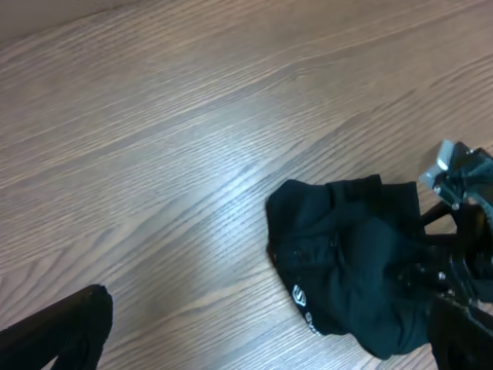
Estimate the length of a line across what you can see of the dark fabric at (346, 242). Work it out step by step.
Actual span ≈ 16.9 cm
Endpoints: (342, 181), (352, 333)
Span in the image = sqrt((352 - 342)^2 + (333 - 181)^2) = 152 px
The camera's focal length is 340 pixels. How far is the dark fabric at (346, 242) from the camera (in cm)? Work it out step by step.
Distance from the camera = focal length * actual span / span in the image = 340 * 16.9 / 152 = 37.8 cm
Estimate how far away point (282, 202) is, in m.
0.401
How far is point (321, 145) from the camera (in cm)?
45.2
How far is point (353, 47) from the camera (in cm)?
48.5
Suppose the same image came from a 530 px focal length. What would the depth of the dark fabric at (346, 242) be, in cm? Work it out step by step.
Distance from the camera = focal length * actual span / span in the image = 530 * 16.9 / 152 = 58.9 cm
